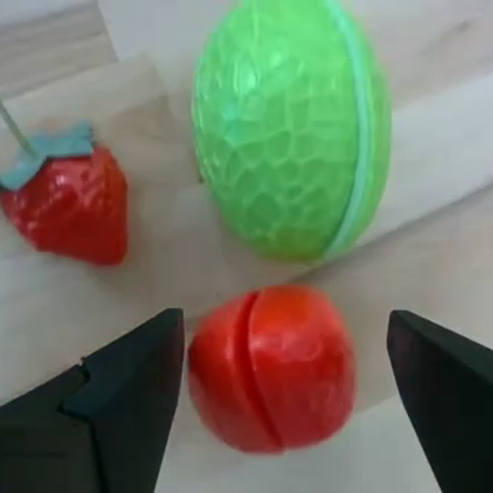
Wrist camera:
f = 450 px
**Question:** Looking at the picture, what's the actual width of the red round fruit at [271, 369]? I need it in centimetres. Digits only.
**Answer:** 4.1

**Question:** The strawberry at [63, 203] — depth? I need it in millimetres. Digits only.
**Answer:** 105

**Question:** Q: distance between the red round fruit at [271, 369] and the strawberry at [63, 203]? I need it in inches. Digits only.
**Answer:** 2.5

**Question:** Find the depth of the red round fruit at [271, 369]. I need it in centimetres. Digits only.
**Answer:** 10.2

